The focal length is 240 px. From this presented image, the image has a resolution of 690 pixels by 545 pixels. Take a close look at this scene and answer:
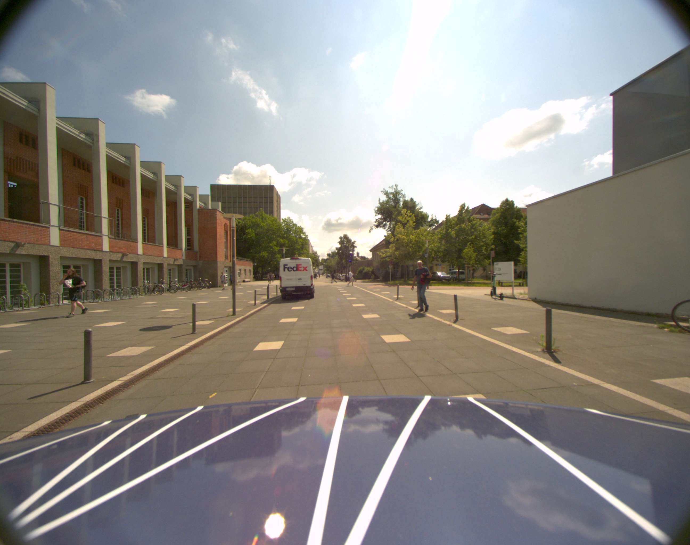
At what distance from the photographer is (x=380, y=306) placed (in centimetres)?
1168

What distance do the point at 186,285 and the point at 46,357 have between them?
18297mm

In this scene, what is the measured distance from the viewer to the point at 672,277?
21.8ft

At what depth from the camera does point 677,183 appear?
21.5 ft

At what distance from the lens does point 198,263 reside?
27.4 meters

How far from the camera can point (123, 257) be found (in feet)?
56.2

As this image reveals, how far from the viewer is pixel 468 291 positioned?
18024mm

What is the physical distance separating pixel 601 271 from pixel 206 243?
31.5m

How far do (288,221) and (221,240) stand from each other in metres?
43.0

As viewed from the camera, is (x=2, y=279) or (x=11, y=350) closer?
(x=11, y=350)

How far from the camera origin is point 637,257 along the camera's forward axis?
7422 millimetres

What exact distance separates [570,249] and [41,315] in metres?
21.6

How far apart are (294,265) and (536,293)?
12273 millimetres

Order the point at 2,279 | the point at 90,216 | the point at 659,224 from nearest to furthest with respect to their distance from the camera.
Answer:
the point at 659,224 < the point at 2,279 < the point at 90,216

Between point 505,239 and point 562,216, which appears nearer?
point 562,216

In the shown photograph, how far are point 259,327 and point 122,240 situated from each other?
16.4 m

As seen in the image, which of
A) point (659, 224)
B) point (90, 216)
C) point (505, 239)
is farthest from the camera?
point (505, 239)

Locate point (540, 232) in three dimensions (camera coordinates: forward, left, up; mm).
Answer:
(10695, -8561, 1896)

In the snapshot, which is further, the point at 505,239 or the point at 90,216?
the point at 505,239

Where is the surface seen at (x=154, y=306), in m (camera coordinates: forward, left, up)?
(12.82, 10.14, -1.66)

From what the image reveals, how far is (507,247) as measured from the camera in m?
44.0

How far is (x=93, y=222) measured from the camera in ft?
57.9

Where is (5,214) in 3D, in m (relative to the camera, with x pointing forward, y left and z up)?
(12.84, 18.05, 3.20)
